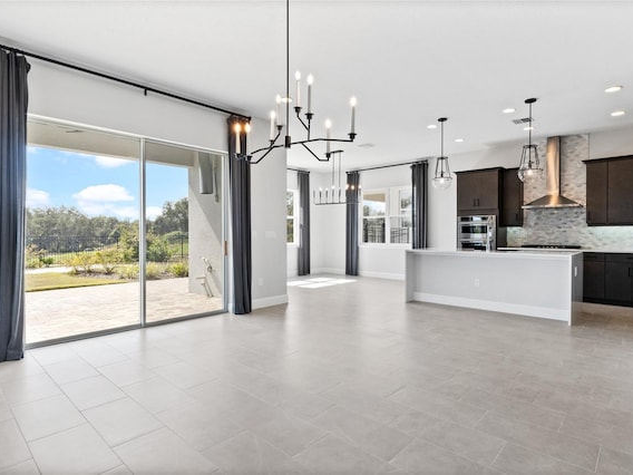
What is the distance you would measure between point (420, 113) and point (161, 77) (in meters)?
3.64

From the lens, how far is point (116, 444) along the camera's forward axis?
2.28 metres

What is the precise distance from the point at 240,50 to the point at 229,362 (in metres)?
3.06

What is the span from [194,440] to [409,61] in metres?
3.92

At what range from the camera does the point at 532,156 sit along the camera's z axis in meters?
7.27

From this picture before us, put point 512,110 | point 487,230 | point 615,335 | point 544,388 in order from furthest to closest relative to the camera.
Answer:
1. point 487,230
2. point 512,110
3. point 615,335
4. point 544,388

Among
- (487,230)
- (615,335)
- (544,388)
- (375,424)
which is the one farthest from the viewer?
(487,230)

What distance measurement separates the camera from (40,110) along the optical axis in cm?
406

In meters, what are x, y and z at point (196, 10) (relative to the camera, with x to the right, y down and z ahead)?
(-0.98, -1.86, 3.19)

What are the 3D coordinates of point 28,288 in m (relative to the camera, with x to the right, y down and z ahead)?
(-3.09, 0.54, 4.22)

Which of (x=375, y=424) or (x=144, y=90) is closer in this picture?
(x=375, y=424)

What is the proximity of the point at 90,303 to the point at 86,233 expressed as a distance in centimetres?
88

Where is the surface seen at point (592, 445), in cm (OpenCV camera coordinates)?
(159, 120, 217)

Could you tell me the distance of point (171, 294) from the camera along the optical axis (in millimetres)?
5379

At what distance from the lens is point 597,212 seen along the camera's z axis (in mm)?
6571

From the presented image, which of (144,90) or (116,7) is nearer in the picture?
(116,7)

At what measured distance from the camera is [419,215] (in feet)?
30.2

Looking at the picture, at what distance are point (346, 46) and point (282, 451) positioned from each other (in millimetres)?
3459

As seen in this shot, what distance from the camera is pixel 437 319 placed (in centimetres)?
531

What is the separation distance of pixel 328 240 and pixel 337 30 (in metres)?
8.29

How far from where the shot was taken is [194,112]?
17.7 feet

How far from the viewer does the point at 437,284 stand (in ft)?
21.3
